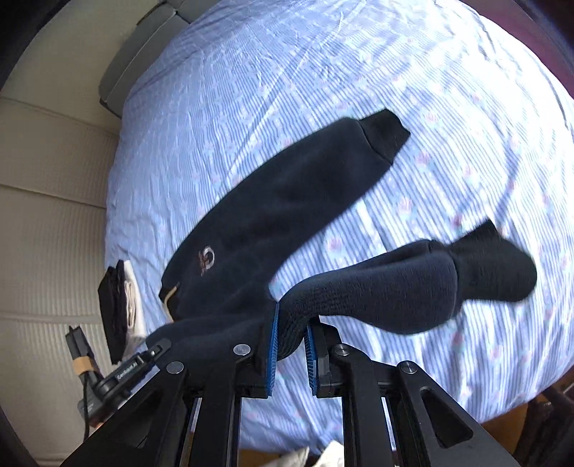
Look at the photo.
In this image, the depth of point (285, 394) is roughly 30.5 centimeters.
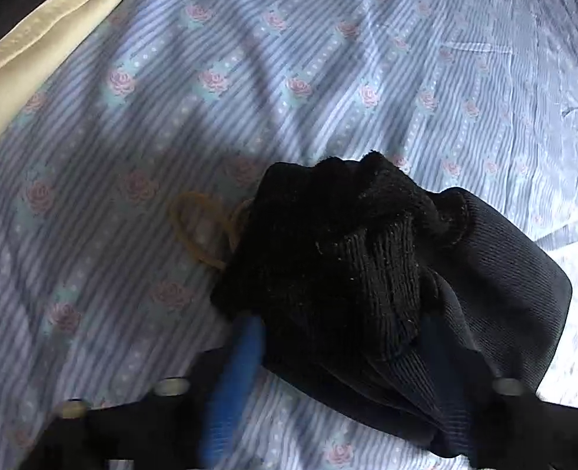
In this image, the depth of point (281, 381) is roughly 21.5 centimeters.
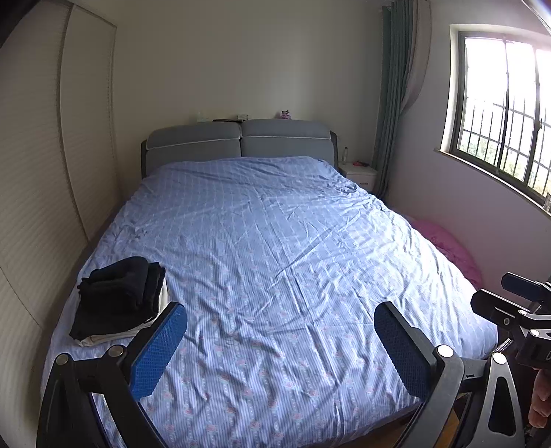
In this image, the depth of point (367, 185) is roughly 237.7 centimeters.
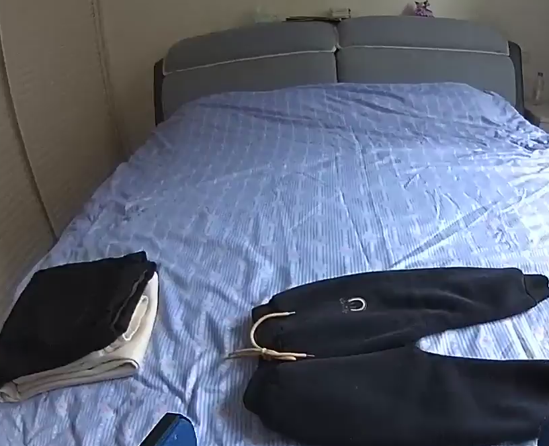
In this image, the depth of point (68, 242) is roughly 106.1 centimeters.
